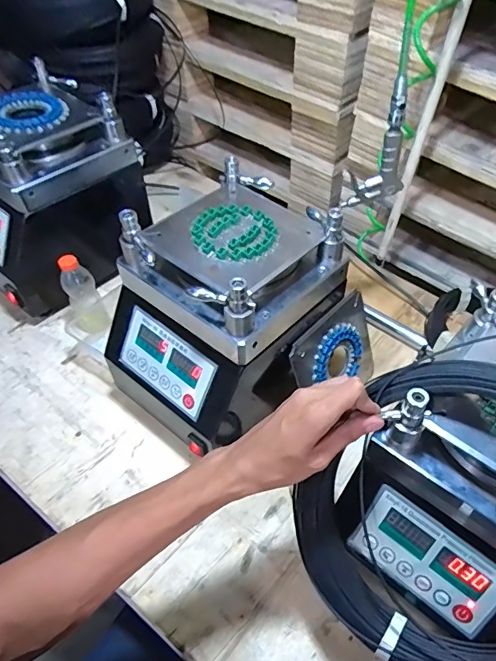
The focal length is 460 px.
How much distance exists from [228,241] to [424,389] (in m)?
0.304

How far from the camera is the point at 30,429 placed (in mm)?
724

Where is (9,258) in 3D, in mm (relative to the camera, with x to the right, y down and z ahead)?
(-388, -110, 830)

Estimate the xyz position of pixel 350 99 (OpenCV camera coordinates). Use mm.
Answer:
(213, -457, 975)

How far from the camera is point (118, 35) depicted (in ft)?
3.329

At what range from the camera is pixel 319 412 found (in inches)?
14.56

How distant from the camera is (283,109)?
117.1 centimetres

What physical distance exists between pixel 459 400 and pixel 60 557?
1.214 ft

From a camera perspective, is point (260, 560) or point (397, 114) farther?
point (397, 114)

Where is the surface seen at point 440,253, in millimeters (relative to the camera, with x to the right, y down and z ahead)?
(445, -173, 1046)

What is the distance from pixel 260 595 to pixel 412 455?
28.6cm

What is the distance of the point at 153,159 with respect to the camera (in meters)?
1.189

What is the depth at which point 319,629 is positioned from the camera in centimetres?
51.4

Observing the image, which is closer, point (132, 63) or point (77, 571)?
point (77, 571)

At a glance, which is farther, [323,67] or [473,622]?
[323,67]

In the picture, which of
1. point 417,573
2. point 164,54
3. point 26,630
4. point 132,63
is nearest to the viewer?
point 26,630

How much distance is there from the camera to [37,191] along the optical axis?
2.486ft

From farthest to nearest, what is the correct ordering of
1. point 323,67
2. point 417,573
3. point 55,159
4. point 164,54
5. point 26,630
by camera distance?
point 164,54, point 323,67, point 55,159, point 417,573, point 26,630

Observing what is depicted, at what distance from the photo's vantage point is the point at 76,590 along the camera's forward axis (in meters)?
0.364

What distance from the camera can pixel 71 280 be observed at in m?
0.792

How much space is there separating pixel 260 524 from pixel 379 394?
0.307 meters

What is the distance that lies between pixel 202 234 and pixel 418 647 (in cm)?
51.0

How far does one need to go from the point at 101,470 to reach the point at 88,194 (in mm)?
458
